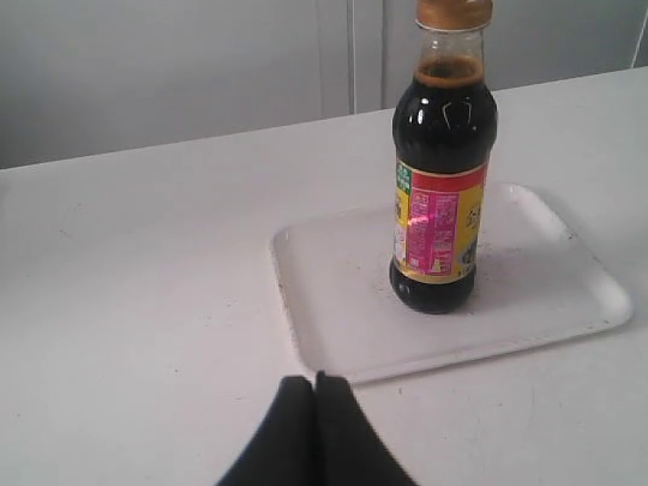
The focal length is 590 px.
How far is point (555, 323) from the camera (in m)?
0.44
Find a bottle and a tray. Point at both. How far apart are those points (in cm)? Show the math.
Bottle: pixel (445, 117), depth ≈ 35.0 cm
Tray: pixel (544, 291), depth ≈ 47.1 cm
Difference across the image ≈ 15.2 cm
Depth difference = 47.1 - 35.0 = 12.1 cm
Total distance = √(difference across the image² + depth difference²) = √(15.2² + 12.1²) = 19.4 cm
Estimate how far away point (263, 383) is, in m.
0.42
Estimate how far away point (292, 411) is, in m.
0.10
